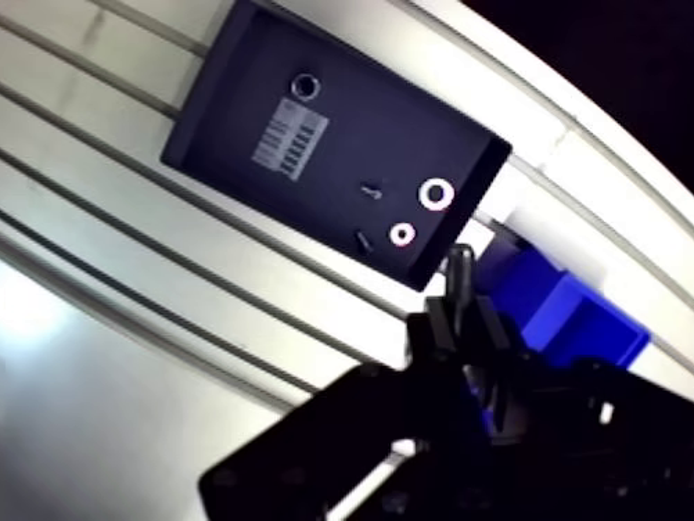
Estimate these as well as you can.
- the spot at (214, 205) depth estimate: 0.393 meters.
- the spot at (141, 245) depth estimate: 0.398 meters.
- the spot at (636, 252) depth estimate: 0.414 meters.
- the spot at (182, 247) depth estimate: 0.399 meters.
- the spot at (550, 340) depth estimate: 0.433 meters.
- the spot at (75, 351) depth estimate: 0.421 meters.
